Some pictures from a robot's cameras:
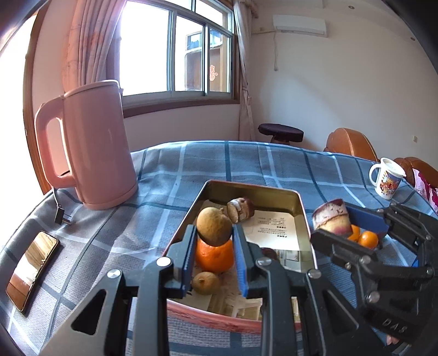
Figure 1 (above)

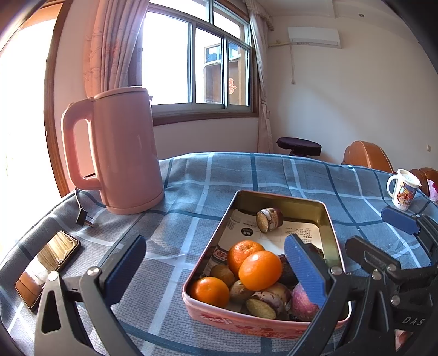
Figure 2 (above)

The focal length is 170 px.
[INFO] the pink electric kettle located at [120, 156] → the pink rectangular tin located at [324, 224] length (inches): 14
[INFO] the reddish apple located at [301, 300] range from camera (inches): 4
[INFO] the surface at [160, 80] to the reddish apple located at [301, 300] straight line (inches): 55
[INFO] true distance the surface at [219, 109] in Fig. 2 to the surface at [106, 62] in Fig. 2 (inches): 49
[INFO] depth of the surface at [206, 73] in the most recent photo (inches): 55
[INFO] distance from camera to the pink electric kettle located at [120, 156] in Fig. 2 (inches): 10
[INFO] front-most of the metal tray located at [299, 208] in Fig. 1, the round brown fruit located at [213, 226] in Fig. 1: round brown fruit
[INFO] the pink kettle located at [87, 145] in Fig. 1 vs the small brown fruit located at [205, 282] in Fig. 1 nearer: small brown fruit
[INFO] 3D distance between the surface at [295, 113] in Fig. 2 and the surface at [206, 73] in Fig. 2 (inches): 58
